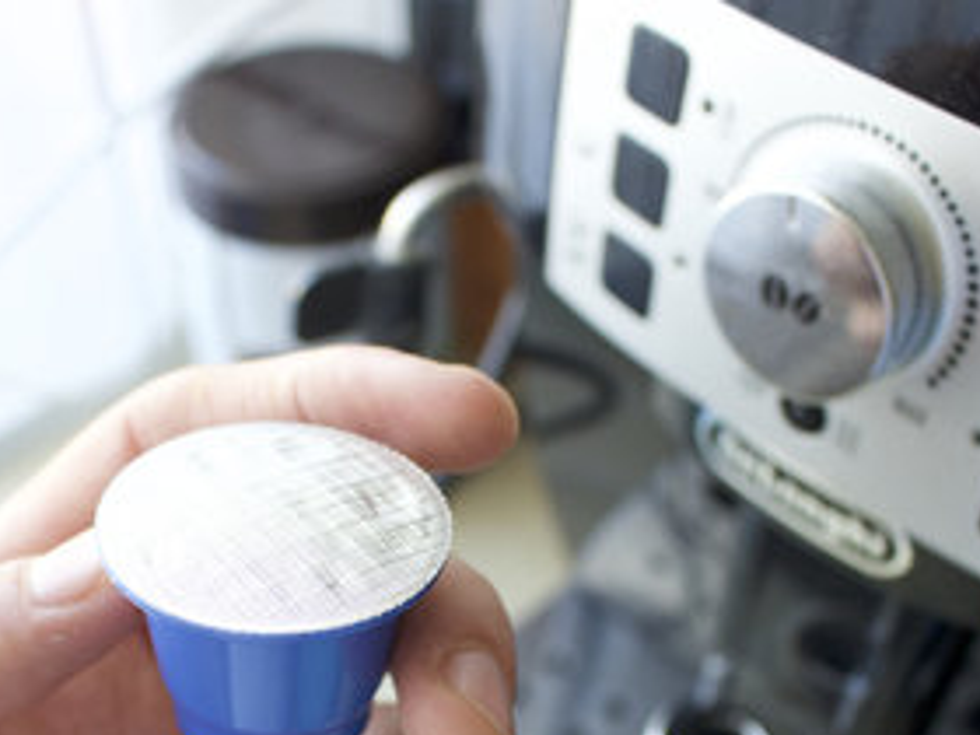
the silver knob camera depth - 362 mm
the spot at pixel (488, 659) depth value - 379 mm
farther item, the spot at pixel (162, 526) vs the spot at pixel (596, 239) - the spot at pixel (596, 239)
depth to the spot at pixel (915, 337) - 371 mm
est. distance the spot at pixel (915, 337) to the silver knob at (827, 260) - 22 mm
